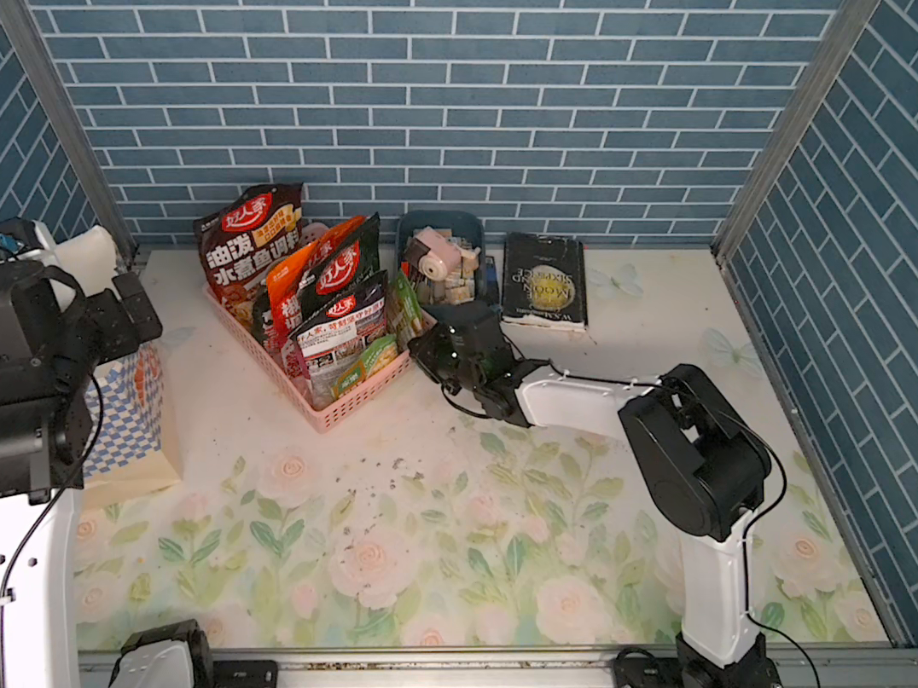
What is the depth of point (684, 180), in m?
1.167
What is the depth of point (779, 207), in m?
1.108
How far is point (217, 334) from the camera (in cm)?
110.7
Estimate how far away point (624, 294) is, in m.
1.178
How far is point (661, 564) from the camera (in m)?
0.857
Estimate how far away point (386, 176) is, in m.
1.144
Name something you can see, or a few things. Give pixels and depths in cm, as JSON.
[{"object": "green small condiment packet", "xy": [372, 355], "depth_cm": 93.2}, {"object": "pink tape roll", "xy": [442, 259], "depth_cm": 111.3}, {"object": "black moon book", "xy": [543, 275], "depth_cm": 116.8}]
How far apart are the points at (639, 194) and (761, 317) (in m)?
0.323
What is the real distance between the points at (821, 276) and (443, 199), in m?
0.639
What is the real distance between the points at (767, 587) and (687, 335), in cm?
42.3
